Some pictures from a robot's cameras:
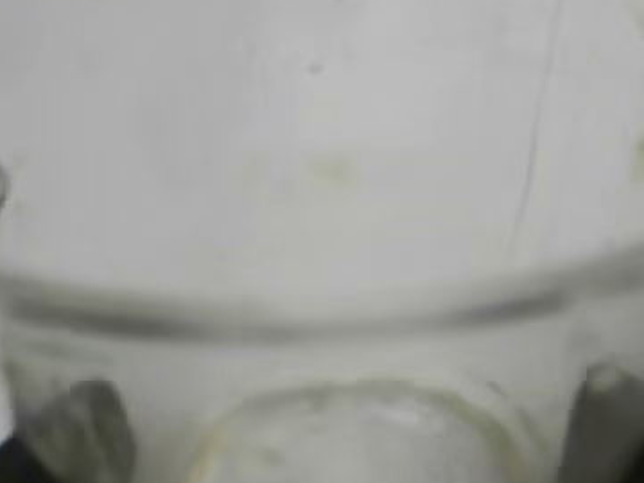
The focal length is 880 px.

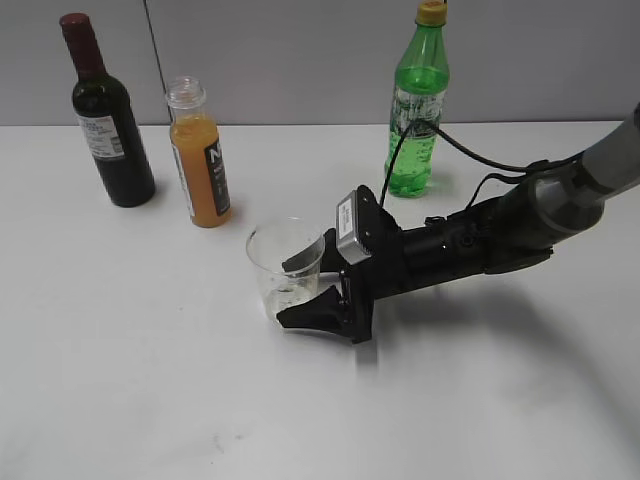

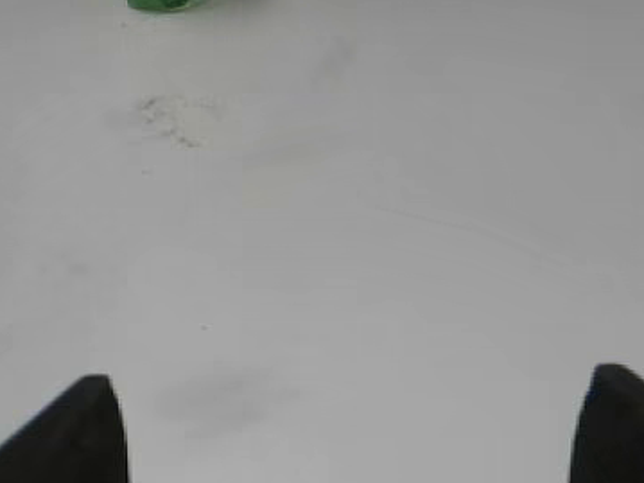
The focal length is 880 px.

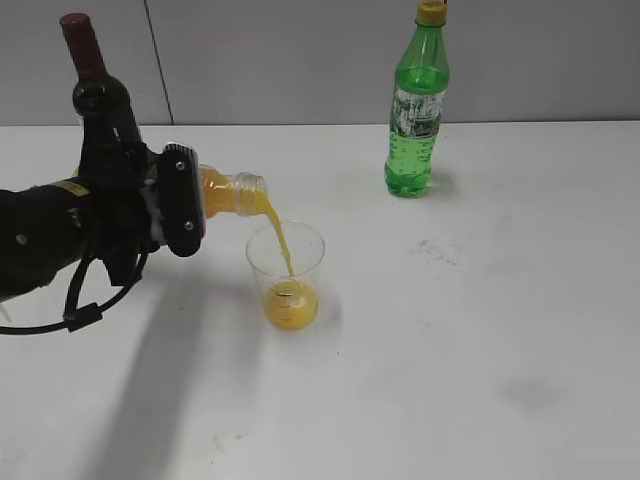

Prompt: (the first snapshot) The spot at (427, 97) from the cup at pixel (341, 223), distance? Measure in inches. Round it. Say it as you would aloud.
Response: Two inches.

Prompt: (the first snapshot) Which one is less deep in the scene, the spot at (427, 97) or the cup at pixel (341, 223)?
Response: The cup at pixel (341, 223).

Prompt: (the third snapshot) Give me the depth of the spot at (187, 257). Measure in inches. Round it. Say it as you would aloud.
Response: Seventeen inches.

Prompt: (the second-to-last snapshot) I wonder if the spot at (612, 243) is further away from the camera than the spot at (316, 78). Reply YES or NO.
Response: NO.

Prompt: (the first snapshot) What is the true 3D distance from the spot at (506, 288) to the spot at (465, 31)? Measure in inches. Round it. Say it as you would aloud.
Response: Four inches.

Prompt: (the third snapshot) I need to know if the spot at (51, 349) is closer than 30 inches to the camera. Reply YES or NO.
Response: YES.

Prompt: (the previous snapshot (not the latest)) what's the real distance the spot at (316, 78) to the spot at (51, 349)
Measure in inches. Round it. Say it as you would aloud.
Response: Eight inches.

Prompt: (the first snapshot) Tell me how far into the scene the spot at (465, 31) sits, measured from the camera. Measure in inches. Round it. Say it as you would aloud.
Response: Nine inches.

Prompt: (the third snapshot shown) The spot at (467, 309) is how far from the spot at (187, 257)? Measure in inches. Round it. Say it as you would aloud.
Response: Five inches.

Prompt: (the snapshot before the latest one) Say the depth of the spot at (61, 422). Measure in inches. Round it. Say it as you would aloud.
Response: Four inches.

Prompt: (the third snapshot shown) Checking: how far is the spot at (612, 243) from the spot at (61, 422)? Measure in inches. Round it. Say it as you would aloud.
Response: Fourteen inches.

